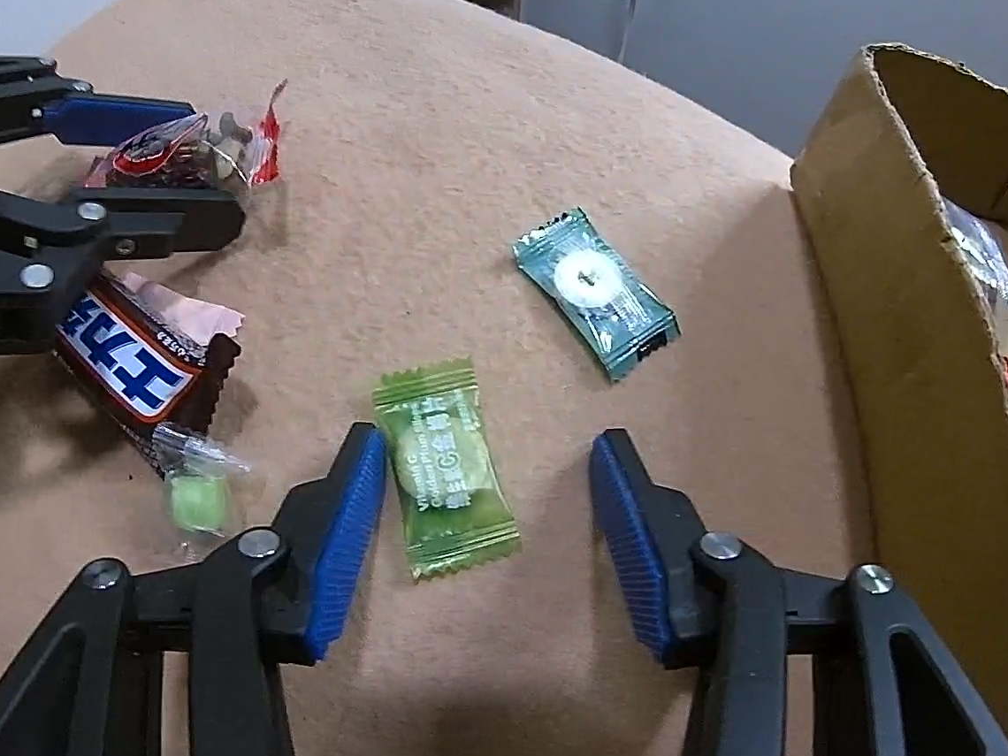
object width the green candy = 0.9 inches
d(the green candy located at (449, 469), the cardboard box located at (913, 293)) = 4.5 inches
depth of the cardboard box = 3.8 inches
